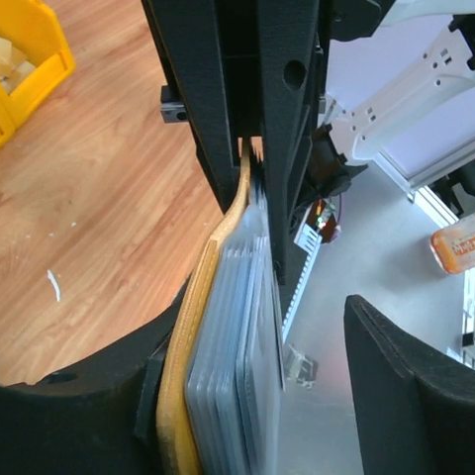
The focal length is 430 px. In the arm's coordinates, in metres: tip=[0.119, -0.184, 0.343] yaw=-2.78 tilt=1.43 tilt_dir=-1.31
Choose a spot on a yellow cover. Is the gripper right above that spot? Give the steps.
Yellow cover: pixel (179, 452)
Going straight down, the gripper lands at: (65, 406)
Error right in the image: about -0.043 m (as if seen from straight overhead; perspective puts the point's pixel right of the landing spot)
Error up in the image: about -0.054 m
Image right, in the arm's axes = (cos(yaw), sin(yaw)) = (cos(-2.78), sin(-2.78)) = (-0.935, -0.354)
Image up, in the arm's axes = (-sin(yaw), cos(yaw)) = (0.354, -0.935)
Move = error right * image right + error up * image up = -0.043 * (-0.935, -0.354) + (-0.054) * (0.354, -0.935) = (0.021, 0.066) m
New position = tip + move = (0.119, -0.184) + (0.021, 0.066) = (0.140, -0.118) m
Distance to move = sqrt(0.021^2 + 0.066^2) = 0.069 m
Lined up (within 0.02 m)? 0.069 >= 0.02, so no
